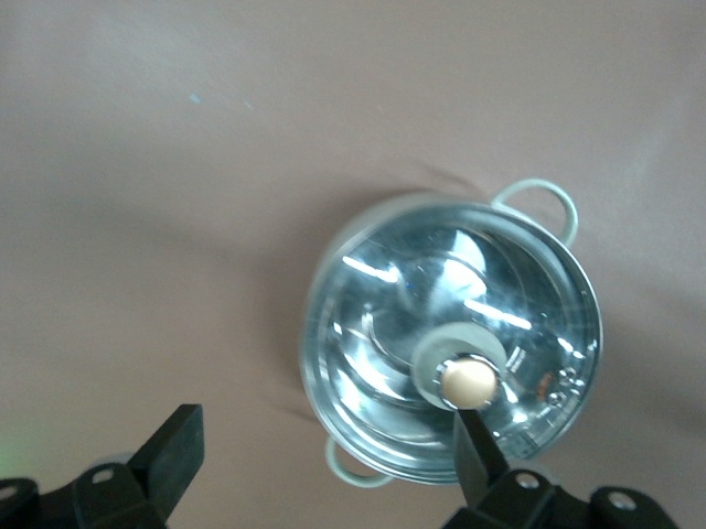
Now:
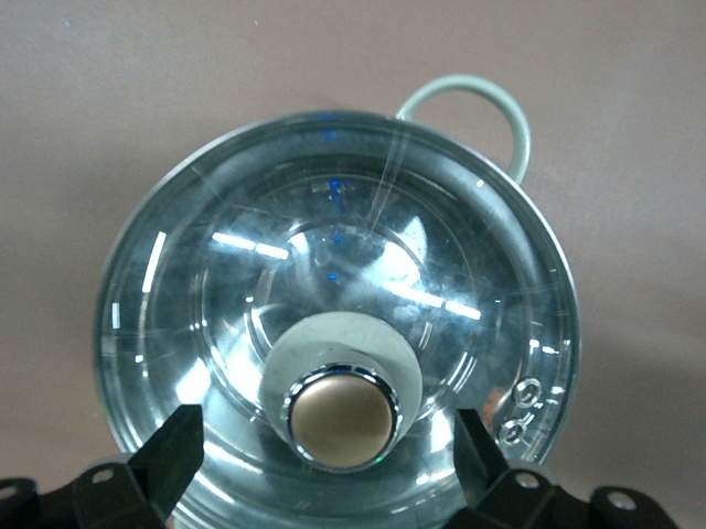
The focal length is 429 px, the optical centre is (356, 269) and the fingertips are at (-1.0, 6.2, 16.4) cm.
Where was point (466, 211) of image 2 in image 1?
[528, 257]
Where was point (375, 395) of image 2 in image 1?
[488, 370]
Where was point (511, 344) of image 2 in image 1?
[555, 346]
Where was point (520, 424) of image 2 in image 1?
[560, 395]
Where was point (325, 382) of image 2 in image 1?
[462, 363]
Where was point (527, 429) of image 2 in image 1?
[565, 399]
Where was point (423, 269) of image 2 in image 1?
[490, 290]
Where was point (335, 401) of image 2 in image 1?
[466, 373]
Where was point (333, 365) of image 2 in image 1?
[465, 354]
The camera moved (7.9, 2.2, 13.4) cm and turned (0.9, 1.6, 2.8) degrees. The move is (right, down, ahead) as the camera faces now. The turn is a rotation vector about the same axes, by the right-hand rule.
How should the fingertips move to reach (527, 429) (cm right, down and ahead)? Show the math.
Match in image 1: (565, 399)
Lens distortion: small
Corrected for the turn = (565, 399) rotated by (-0.9, -1.6, -2.8) degrees = (557, 395)
Disparity in y = 395 − 429 = -34 px
Pixels from centre = 395 − 269 = 126 px
Depth = (focal length × move down − pixels from centre × move ahead) / disparity = (429 × 2.2 − 126 × 13.4) / (-34) = (943.8 − 1688.4) / (-34) = -744.6 / (-34) = 21.9 cm
Right of the camera = (x − centre x) × depth / focal length = (527 − 356) × 21.9 / 429 = 8.7 cm
Down from the camera = (y − centre y) × depth / focal length = (429 − 269) × 21.9 / 429 = 8.2 cm
From the fingertips = (right, down, depth) − fingertips = (8.7, 8.2, 21.9) − (-1.0, 6.2, 16.4) = (9.7, 2.0, 5.5) cm
Between the fingers? no
